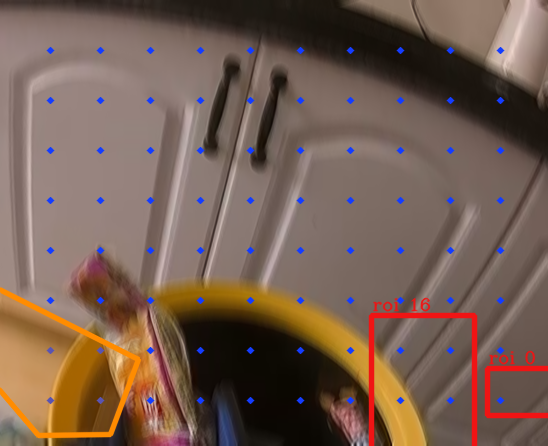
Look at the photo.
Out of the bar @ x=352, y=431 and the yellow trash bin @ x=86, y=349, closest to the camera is the bar.
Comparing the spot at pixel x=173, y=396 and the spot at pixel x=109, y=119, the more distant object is the spot at pixel x=109, y=119.
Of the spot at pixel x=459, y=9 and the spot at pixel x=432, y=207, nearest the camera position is the spot at pixel x=432, y=207.
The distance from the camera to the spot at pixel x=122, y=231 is 639 millimetres.
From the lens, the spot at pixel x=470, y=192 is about 549 millimetres away.
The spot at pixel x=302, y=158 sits 559 millimetres from the camera.
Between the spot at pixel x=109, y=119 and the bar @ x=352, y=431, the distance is 503 millimetres.
